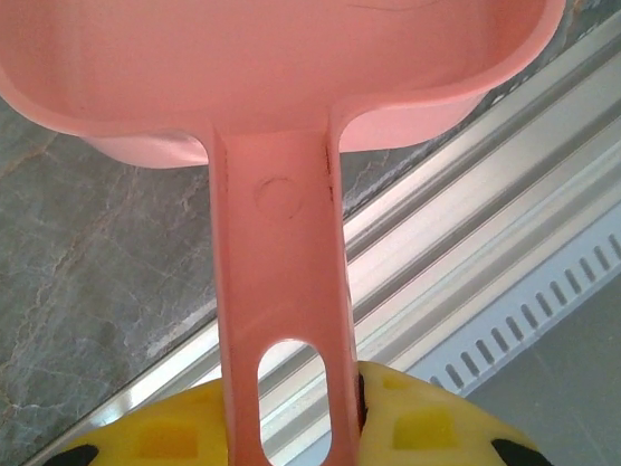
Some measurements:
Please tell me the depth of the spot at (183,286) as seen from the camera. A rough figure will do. Approximately 8 inches
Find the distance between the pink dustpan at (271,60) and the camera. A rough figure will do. Approximately 5 inches
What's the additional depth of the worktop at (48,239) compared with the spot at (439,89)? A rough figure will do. Approximately 4 inches
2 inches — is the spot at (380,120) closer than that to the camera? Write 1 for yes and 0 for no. 0
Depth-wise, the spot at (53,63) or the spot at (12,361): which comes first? The spot at (53,63)
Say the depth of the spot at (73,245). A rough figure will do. Approximately 8 inches
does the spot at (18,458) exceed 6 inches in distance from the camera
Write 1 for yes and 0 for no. 1
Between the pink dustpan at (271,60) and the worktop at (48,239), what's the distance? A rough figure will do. Approximately 6 inches
